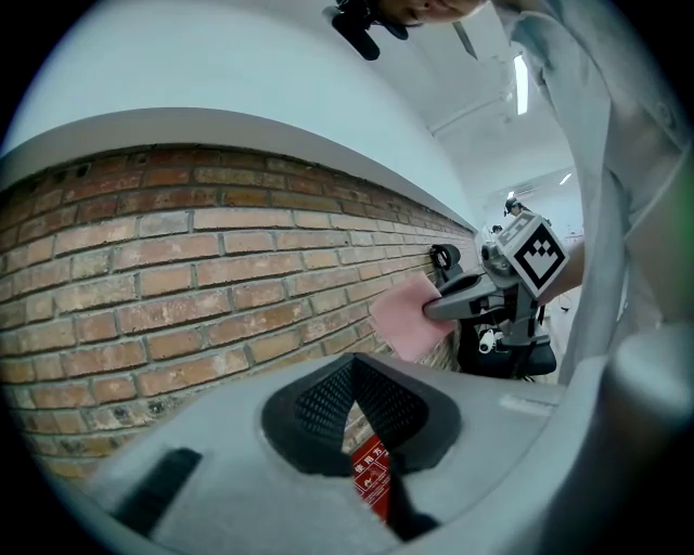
Query: the depth at the surface at x=476, y=216 (cm)?
Result: 288
Query: Range to the surface at x=243, y=287 (cm)?
Result: 31
Query: What is the depth value of the surface at x=376, y=165 (cm)?
Result: 50
Query: How far off is the surface at x=488, y=189 from whoever took this picture (cm)?
Result: 258
Query: What's the straight distance from the surface at x=492, y=210 over to the surface at x=475, y=185 (cm)?
Result: 72
Query: Is the surface at x=492, y=210 further away from the camera than the surface at x=309, y=273? Yes or no?
Result: Yes.
